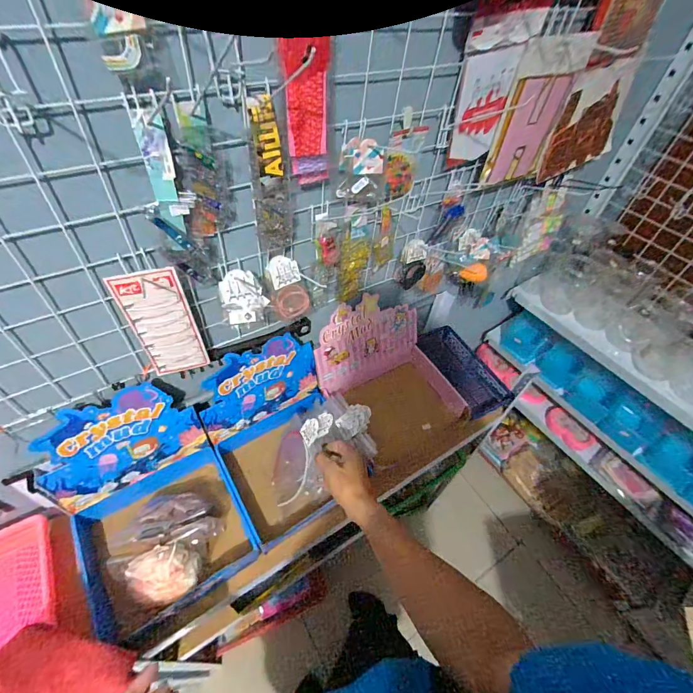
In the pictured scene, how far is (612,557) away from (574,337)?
0.780 meters

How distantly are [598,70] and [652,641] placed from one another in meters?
1.570

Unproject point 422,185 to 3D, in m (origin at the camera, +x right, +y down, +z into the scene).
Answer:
(0.135, -0.285, 0.662)

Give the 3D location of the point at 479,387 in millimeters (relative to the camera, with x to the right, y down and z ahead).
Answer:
(339, 105, 954)

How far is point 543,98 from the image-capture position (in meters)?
0.615

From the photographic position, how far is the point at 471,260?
2.585ft

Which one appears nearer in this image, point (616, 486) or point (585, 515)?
point (616, 486)

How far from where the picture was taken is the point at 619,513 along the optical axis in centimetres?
122.8

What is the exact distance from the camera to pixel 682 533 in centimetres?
108.1

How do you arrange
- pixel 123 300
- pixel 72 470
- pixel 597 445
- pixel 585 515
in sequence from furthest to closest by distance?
pixel 585 515
pixel 597 445
pixel 72 470
pixel 123 300

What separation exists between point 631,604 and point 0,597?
65.41 inches

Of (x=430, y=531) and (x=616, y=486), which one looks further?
(x=430, y=531)

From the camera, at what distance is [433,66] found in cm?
51.1

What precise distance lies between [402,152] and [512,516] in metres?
1.405

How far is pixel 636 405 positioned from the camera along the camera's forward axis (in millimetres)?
1041

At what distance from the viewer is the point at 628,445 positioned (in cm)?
109.1

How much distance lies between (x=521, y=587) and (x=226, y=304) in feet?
4.882

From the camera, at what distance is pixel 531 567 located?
1372mm

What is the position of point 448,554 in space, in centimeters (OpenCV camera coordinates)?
(40.2, 81.9, 147.1)

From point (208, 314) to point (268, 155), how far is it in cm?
28.0

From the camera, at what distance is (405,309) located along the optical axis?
0.871m

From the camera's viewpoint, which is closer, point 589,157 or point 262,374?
point 262,374

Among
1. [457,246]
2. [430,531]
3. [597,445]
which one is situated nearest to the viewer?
[457,246]
